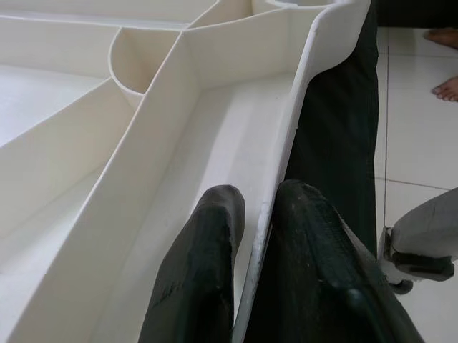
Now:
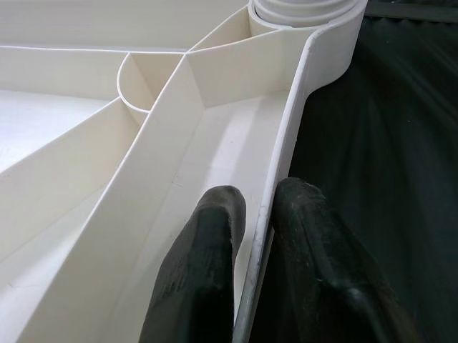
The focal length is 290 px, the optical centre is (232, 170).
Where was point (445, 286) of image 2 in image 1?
hidden
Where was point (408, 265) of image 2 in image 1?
hidden
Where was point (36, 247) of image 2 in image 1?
out of view
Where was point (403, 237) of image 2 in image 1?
hidden
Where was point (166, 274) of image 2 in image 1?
on the gripper
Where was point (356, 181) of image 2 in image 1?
hidden
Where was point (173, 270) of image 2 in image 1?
on the gripper
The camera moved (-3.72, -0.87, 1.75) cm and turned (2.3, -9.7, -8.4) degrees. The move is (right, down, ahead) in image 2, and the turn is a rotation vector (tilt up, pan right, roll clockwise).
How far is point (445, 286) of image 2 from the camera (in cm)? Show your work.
In image 1: hidden, so can't triangulate
Depth ≈ 12.0 cm
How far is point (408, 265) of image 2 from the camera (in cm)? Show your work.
In image 1: hidden, so can't triangulate
Depth ≈ 12.8 cm
